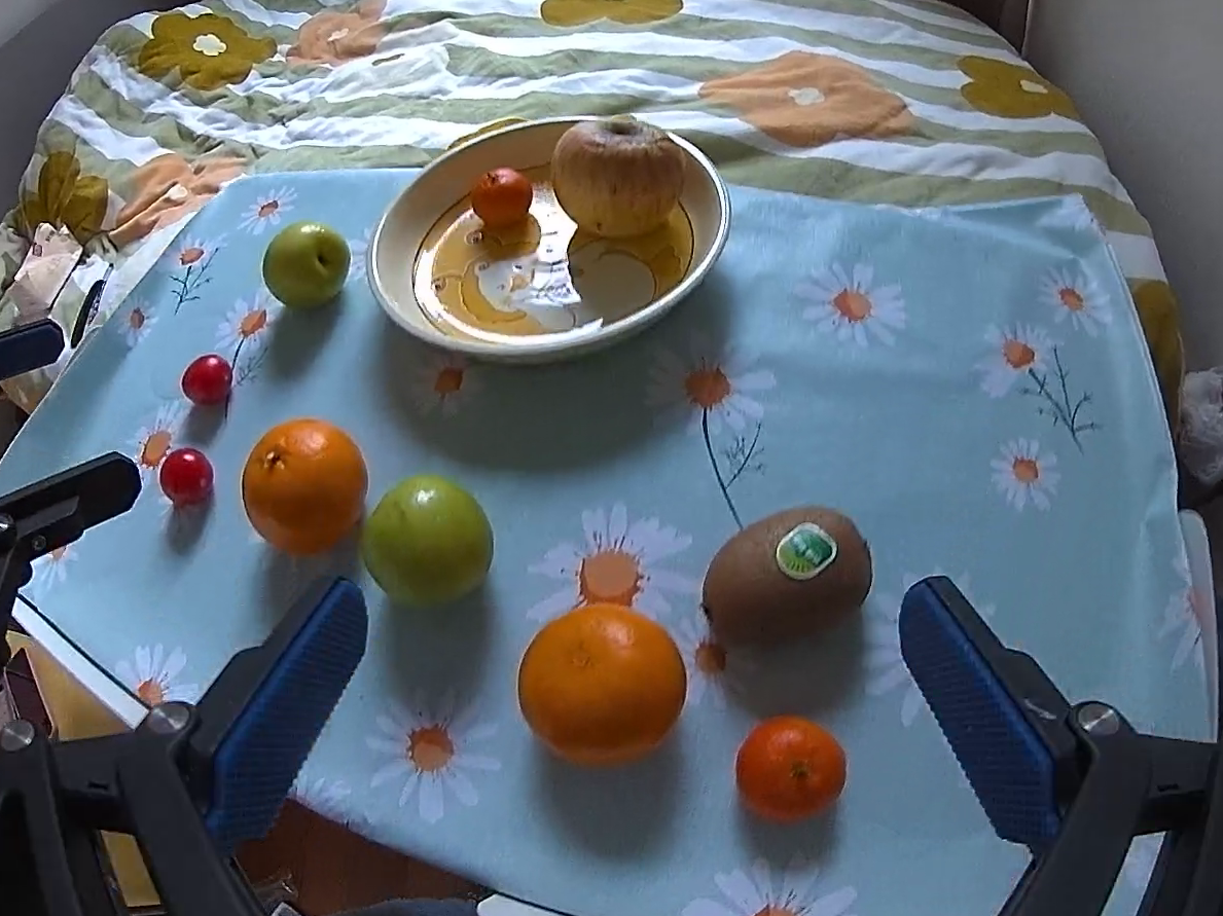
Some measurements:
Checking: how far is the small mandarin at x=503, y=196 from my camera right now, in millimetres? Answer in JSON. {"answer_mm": 349}
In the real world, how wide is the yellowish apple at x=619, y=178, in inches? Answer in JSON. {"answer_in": 2.8}
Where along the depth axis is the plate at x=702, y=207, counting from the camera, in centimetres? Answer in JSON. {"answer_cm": 34.4}
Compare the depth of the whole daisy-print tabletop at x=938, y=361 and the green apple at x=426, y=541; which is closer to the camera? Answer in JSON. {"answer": "green apple"}
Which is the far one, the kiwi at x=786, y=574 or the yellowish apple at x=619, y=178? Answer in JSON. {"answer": "yellowish apple"}
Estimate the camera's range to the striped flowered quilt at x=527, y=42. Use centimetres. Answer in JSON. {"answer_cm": 92.0}
